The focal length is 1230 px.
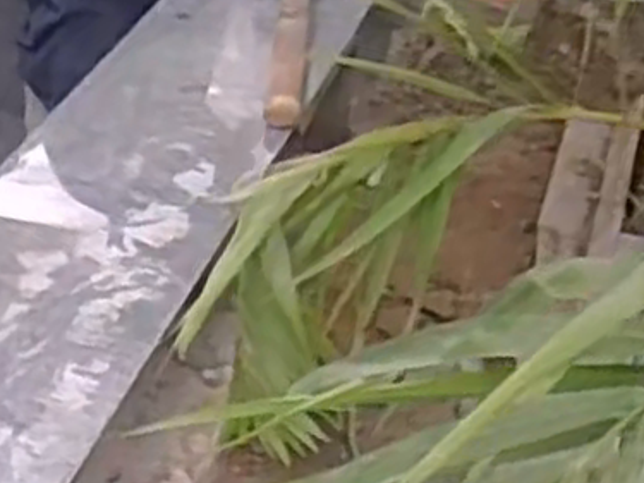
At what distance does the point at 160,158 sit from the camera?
100.0 cm

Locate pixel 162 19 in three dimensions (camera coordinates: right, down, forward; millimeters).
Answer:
(-158, -219, 1223)

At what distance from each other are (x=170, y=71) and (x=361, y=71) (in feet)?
0.763

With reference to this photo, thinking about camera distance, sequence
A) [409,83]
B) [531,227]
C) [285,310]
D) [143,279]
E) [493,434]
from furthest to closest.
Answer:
[409,83] > [531,227] > [143,279] > [285,310] > [493,434]

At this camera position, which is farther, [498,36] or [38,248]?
[498,36]

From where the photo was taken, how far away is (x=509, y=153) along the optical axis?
3.975ft

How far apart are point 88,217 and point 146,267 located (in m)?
0.082

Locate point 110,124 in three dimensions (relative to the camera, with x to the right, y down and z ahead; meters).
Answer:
(-0.181, -0.101, 1.055)

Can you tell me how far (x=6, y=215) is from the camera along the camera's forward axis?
922 mm

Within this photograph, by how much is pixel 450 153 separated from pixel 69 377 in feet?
0.915

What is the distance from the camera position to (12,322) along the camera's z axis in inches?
32.34

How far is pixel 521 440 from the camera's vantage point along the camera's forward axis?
1.703 feet

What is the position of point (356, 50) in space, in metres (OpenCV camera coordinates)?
(0.036, -0.203, 1.334)

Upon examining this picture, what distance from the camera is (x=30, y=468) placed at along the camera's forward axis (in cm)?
70.9

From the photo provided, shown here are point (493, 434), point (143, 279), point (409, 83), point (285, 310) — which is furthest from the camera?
point (409, 83)

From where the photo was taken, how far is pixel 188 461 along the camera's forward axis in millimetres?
811

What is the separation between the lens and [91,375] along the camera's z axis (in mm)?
781

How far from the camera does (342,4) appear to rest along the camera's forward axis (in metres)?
1.230

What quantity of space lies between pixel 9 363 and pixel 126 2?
0.652 m

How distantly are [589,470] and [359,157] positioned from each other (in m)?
0.309

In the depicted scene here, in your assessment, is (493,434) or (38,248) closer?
(493,434)

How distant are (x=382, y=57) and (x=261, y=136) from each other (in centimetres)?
34.5
